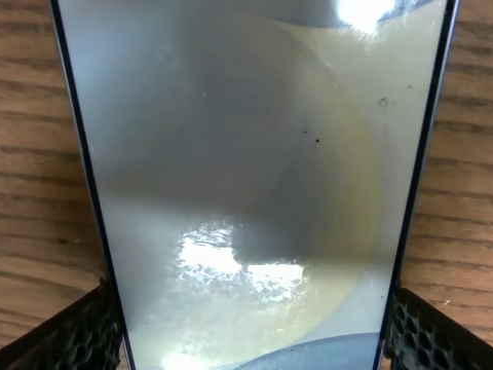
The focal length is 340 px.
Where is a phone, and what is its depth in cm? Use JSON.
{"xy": [254, 102], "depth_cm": 7.1}
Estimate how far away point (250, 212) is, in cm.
8.0
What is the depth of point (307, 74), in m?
0.07
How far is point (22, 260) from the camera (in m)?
0.09
